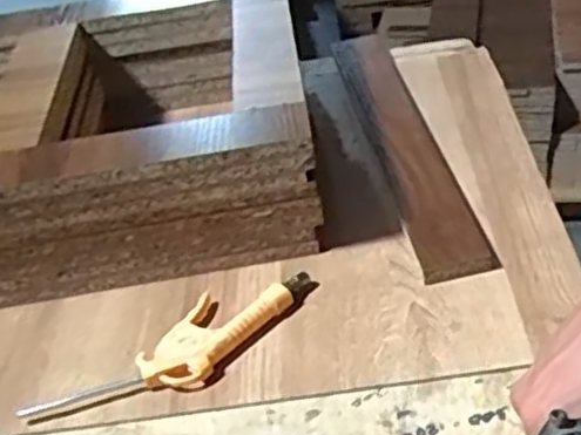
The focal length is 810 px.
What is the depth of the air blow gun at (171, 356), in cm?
64.9
